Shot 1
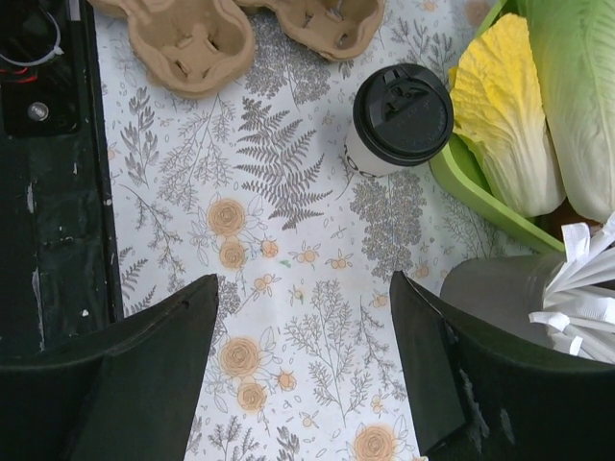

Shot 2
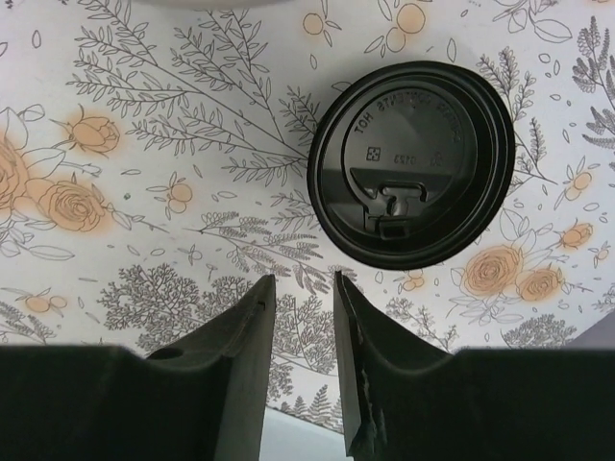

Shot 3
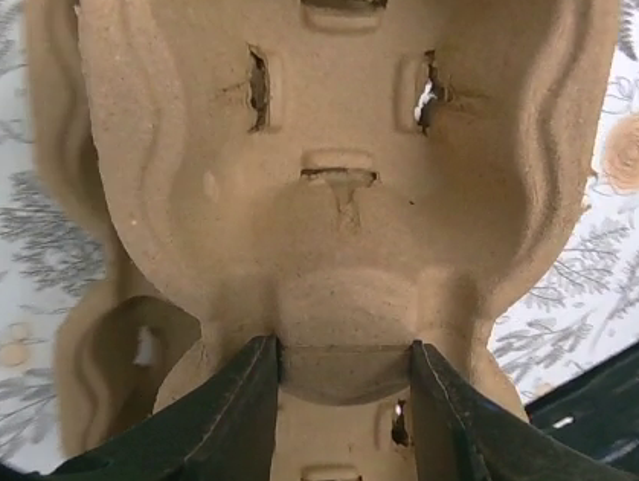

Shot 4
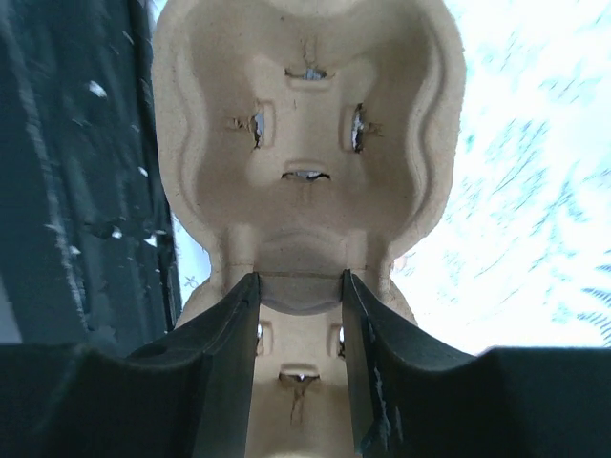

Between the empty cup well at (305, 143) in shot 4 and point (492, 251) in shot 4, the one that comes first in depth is the empty cup well at (305, 143) in shot 4.
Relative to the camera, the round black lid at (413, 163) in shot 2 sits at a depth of 17.6 centimetres.
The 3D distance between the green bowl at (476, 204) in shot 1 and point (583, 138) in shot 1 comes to 10.6 centimetres.
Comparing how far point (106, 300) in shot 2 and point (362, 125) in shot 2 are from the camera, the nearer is point (362, 125) in shot 2.
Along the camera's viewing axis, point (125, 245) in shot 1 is 38.6 centimetres out.
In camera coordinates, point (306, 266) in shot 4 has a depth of 14.3 centimetres.
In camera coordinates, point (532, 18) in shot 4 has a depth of 19.1 centimetres.
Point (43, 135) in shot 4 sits 22.6 centimetres from the camera.
